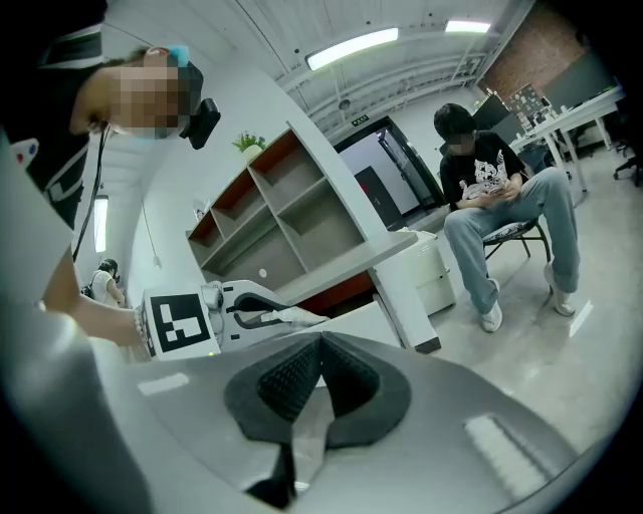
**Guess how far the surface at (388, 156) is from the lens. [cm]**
about 354.0cm

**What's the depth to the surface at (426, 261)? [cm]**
about 80.4cm

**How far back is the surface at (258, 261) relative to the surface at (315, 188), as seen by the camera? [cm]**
about 25.5cm

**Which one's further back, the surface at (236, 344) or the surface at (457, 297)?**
the surface at (457, 297)

